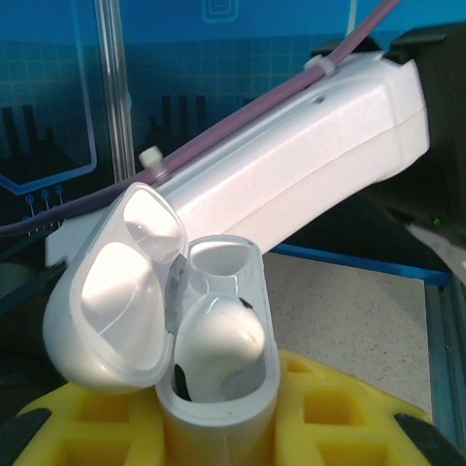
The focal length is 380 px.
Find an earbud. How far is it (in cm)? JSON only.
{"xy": [220, 335], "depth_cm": 6.1}
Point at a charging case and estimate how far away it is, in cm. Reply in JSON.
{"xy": [119, 300], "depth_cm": 6.4}
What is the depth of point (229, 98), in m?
0.770
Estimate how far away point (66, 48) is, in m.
0.744
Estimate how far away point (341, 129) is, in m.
0.166
